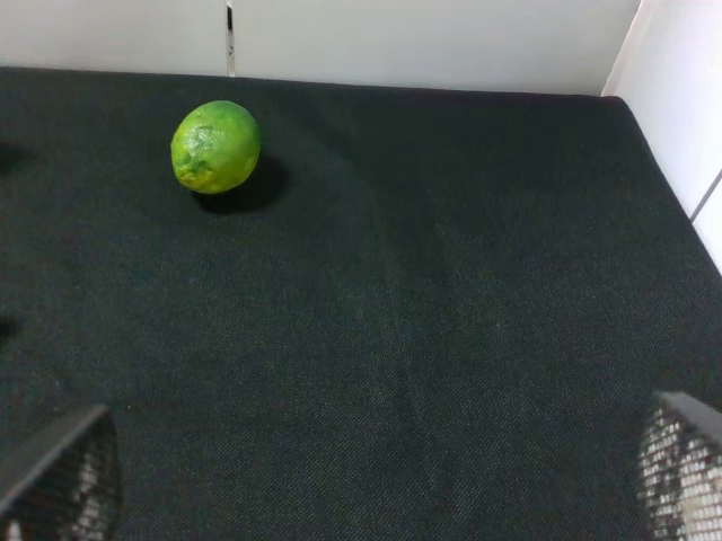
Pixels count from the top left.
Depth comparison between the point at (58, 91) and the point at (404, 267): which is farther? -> The point at (58, 91)
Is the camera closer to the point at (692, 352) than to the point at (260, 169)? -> Yes
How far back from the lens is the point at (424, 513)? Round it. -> 15 inches
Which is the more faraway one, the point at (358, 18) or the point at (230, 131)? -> The point at (358, 18)
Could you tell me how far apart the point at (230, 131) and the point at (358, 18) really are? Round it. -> 8 inches
